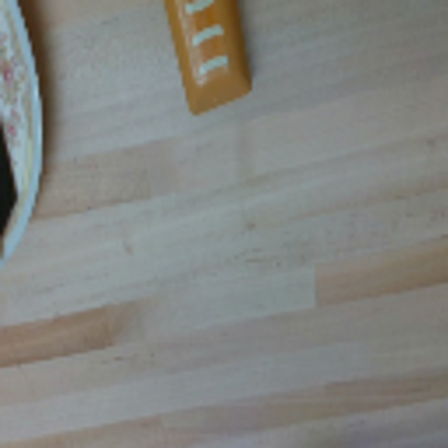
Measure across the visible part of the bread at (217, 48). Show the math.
Actual size ≈ 4.3 cm
Edge pixels: (181, 57), (242, 43)
Size in pixels = √((242 - 181)² + (57 - 43)²) = 63 px
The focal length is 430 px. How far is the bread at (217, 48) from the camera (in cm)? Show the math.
Distance = focal length × actual size / size in pixels = 430 × 4.3 / 63 = 29.3 cm
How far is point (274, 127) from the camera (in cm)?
33.8
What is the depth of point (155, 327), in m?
0.406
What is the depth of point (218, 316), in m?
0.402
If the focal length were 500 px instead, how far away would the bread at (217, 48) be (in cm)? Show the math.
Distance = focal length × actual size / size in pixels = 500 × 4.3 / 63 = 34.1 cm
